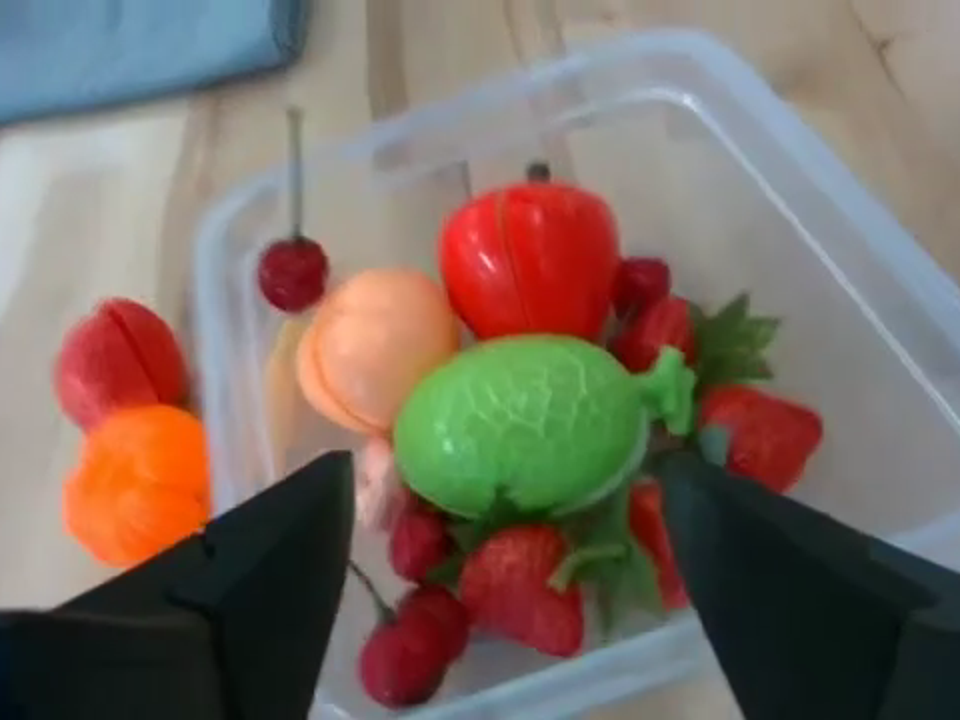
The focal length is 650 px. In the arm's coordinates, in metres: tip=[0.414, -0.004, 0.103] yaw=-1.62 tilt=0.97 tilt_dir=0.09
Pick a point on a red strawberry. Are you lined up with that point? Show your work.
Red strawberry: pixel (529, 611)
Where the gripper would land if it went straight down: (543, 581)
Gap right in the picture: about -0.005 m
Gap up in the picture: about -0.006 m
Picture right, in the arm's axes = (cos(yaw), sin(yaw)) = (cos(-1.62), sin(-1.62)) = (-0.049, -0.999)
Picture up, in the arm's axes = (-sin(yaw), cos(yaw)) = (0.999, -0.049)
Move = gap right * picture right + gap up * picture up = -0.005 * (-0.049, -0.999) + (-0.006) * (0.999, -0.049) = (-0.006, 0.005) m
New position = tip + move = (0.414, -0.004) + (-0.006, 0.005) = (0.408, 0.001) m
Length of the move = sqrt((-0.006)^2 + 0.005^2) = 0.008 m
Lined up (within 0.02 m)? 0.008 < 0.02, so yes
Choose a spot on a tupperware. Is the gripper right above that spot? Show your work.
Tupperware: pixel (657, 121)
Where the gripper would land if it went straight down: (543, 581)
Gap right in the picture: about 0.062 m
Gap up in the picture: about 0.195 m
Picture right, in the arm's axes = (cos(yaw), sin(yaw)) = (cos(-1.62), sin(-1.62)) = (-0.049, -0.999)
Picture up, in the arm's axes = (-sin(yaw), cos(yaw)) = (0.999, -0.049)
Move = gap right * picture right + gap up * picture up = 0.062 * (-0.049, -0.999) + 0.195 * (0.999, -0.049) = (0.192, -0.071) m
New position = tip + move = (0.414, -0.004) + (0.192, -0.071) = (0.606, -0.075) m
Length of the move = sqrt(0.192^2 + (-0.071)^2) = 0.205 m
Lined up (within 0.02 m)? 0.205 >= 0.02, so no
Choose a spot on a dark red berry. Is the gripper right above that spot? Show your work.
Dark red berry: pixel (293, 263)
Where the gripper would land if it went straight down: (543, 581)
Gap right in the picture: about -0.067 m
Gap up in the picture: about 0.095 m
Picture right, in the arm's axes = (cos(yaw), sin(yaw)) = (cos(-1.62), sin(-1.62)) = (-0.049, -0.999)
Picture up, in the arm's axes = (-sin(yaw), cos(yaw)) = (0.999, -0.049)
Move = gap right * picture right + gap up * picture up = -0.067 * (-0.049, -0.999) + 0.095 * (0.999, -0.049) = (0.098, 0.062) m
New position = tip + move = (0.414, -0.004) + (0.098, 0.062) = (0.512, 0.058) m
Length of the move = sqrt(0.098^2 + 0.062^2) = 0.116 m
Lined up (within 0.02 m)? 0.116 >= 0.02, so no
